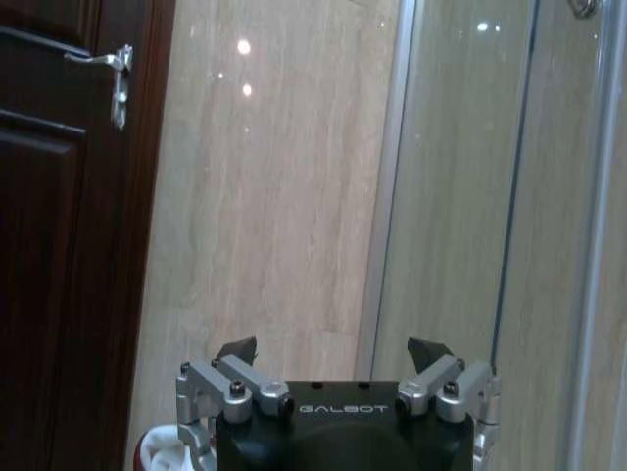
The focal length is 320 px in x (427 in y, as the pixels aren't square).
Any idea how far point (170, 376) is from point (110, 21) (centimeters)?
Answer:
approx. 64.5 centimetres
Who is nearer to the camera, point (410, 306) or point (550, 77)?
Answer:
point (550, 77)
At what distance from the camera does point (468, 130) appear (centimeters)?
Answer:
approx. 54.2 centimetres
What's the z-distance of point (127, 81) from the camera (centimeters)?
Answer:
approx. 75.1 centimetres
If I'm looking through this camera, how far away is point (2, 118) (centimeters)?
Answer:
approx. 71.4 centimetres
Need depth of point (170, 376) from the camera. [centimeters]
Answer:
approx. 70.2 centimetres
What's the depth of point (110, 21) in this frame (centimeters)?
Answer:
approx. 75.2 centimetres
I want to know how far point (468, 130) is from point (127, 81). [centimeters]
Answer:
approx. 75.7 centimetres
